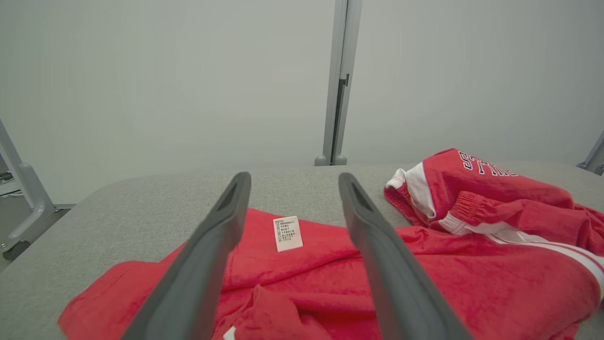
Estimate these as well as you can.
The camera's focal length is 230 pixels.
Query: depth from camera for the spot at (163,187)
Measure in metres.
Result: 0.39 m
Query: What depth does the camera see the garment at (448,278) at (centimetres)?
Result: 19 cm
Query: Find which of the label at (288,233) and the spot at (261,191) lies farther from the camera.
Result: The spot at (261,191)
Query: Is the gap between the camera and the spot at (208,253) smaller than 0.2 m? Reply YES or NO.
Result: YES
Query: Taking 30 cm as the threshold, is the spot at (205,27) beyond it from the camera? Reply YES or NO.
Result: YES
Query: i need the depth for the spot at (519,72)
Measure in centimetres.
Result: 69 cm
